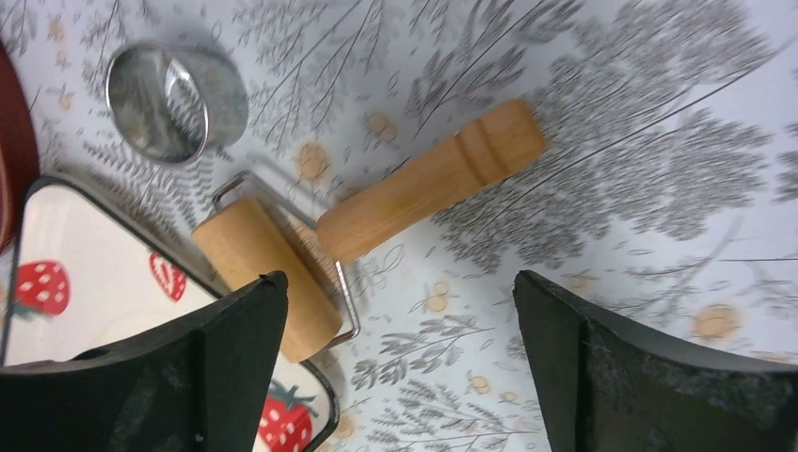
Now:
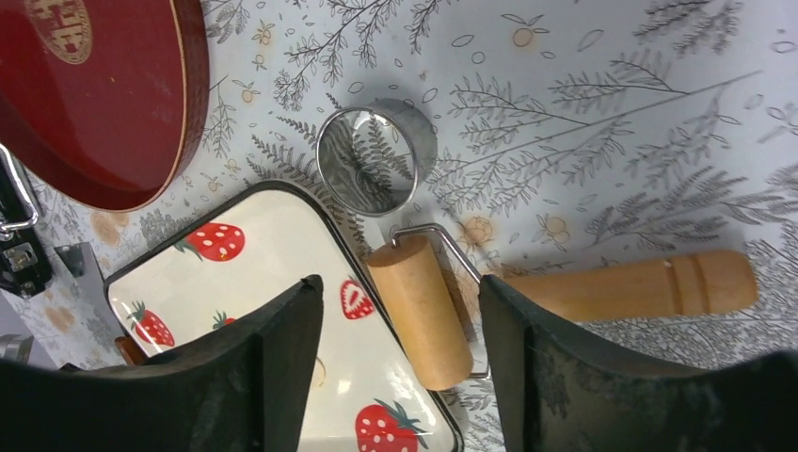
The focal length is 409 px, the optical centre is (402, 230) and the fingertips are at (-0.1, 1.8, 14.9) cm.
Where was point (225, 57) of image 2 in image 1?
[31, 70]
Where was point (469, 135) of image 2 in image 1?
[265, 58]
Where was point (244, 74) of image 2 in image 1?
[53, 80]
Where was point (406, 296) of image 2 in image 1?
[243, 262]
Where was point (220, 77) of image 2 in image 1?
[34, 93]
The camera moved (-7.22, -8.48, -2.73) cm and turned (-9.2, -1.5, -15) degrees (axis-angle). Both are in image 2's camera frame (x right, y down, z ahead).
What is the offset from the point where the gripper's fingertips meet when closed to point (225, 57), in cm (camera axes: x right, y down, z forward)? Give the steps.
Same point in image 1: (31, 70)
Lens distortion: small
Corrected for the turn = (31, 70) rotated by (9.2, 1.5, 15) degrees = (81, -106)
Parallax in y = -106 - 57 = -163 px
Pixels from centre = -106 - 230 = -336 px
Depth = (focal length · move down - pixels from centre · move ahead) / parallax = (409 · (-8.48) - (-336) · (-2.73)) / (-163) = (-3468.32 - 917.28) / (-163) = -4385.6 / (-163) = 26.9 cm
Right of the camera ≈ -11.8 cm
Down from the camera ≈ -11.5 cm
From the fingertips = (right, down, depth) - fingertips = (-11.8, -11.5, 26.9) - (-0.1, 1.8, 14.9) = (-11.7, -13.3, 12.0) cm
Would the fingertips close on that exact spot? no
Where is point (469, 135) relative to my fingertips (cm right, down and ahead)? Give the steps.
Same point in image 1: (265, 58)
Lens distortion: small
Corrected for the turn = (265, 58) rotated by (9.2, 1.5, 15) degrees = (327, -55)
Parallax in y = -55 - 135 = -190 px
Pixels from centre = -55 - 230 = -285 px
Depth = (focal length · move down - pixels from centre · move ahead) / parallax = (409 · (-8.48) - (-285) · (-2.73)) / (-190) = (-3468.32 - 778.05) / (-190) = -4246.37 / (-190) = 22.3 cm
Right of the camera = (x - centre x) · depth / focal length = (469 - 402) · 22.3 / 409 = 3.7 cm
Down from the camera = (y - centre y) · depth / focal length = (135 - 230) · 22.3 / 409 = -5.2 cm
From the fingertips = (right, down, depth) - fingertips = (3.7, -5.2, 22.3) - (-0.1, 1.8, 14.9) = (3.8, -7.0, 7.4) cm
Would the fingertips close on that exact spot? no
